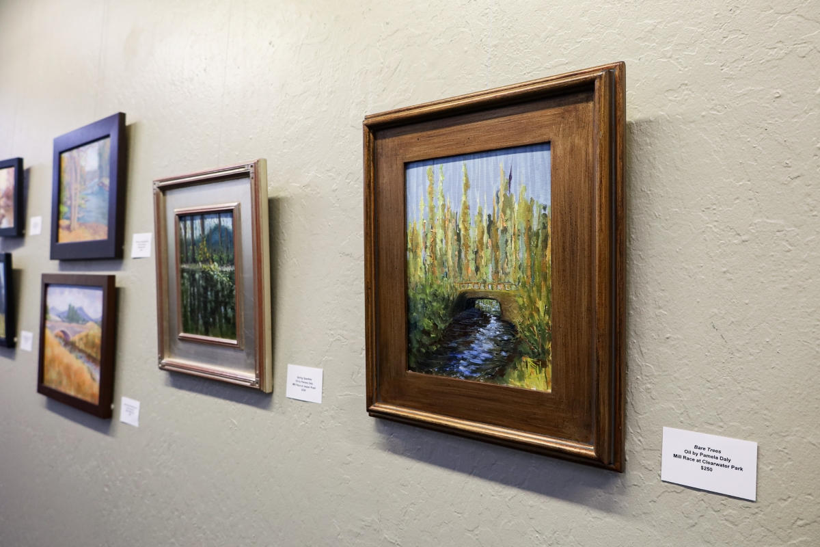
**Question:** Can you tell whether the picture frame molding seen at column 598, row 259 is broader than 83 cm? Yes or no?
**Answer:** No.

**Question:** Do you know how wide the framed painting seen at column 501, row 267 is? A rough figure will do.
**Answer:** 38 cm.

**Question:** Roughly how long would you say the small white placard seen at column 710, row 463 is? A rough figure will do.
**Answer:** 9 cm.

